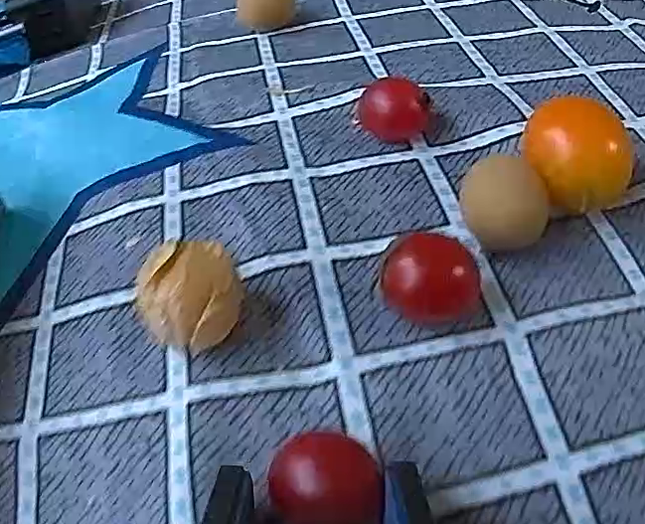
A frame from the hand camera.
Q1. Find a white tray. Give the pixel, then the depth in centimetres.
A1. not found

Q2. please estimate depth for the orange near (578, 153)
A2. 15.9 centimetres

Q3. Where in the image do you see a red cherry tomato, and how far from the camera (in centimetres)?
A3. (325, 497), 10.9 centimetres

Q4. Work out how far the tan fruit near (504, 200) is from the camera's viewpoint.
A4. 15.7 centimetres

